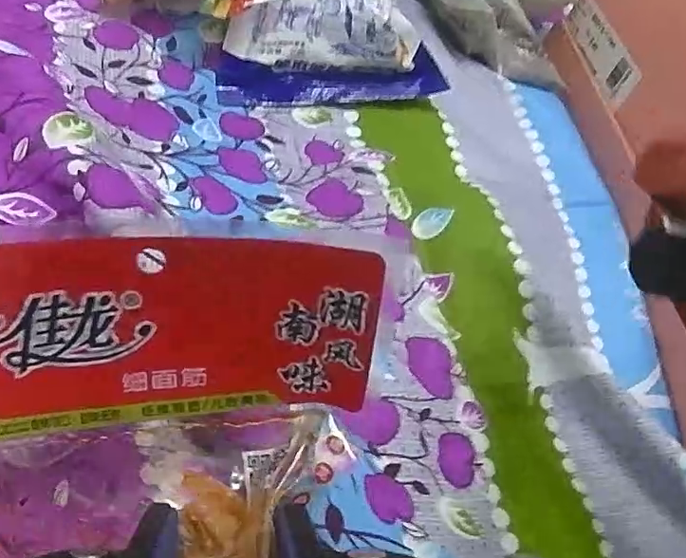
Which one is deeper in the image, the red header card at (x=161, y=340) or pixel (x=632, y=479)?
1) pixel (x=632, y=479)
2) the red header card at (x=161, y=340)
1
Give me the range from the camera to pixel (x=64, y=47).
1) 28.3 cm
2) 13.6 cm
1
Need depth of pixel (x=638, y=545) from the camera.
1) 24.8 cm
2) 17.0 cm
1
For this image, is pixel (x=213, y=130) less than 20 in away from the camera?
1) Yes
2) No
1
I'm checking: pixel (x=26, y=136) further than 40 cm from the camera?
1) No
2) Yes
1
